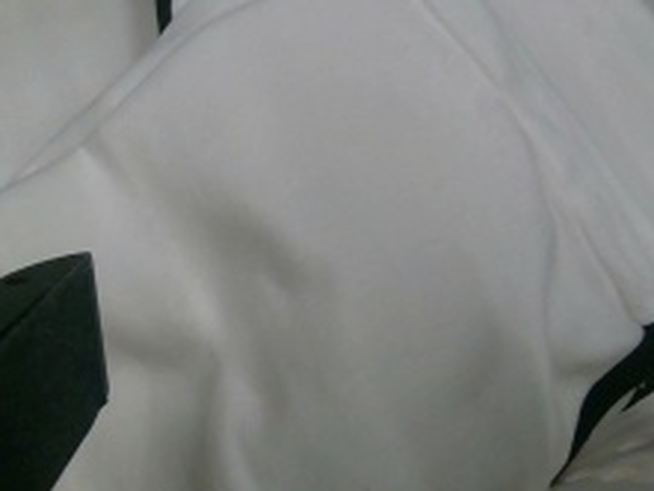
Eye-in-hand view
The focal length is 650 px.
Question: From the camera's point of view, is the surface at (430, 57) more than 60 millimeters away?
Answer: Yes

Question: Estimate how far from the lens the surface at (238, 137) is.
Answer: 133 millimeters

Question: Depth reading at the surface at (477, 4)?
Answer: 150 millimeters

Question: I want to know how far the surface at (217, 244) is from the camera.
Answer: 132 millimeters

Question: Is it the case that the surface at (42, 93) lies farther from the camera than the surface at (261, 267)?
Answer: Yes

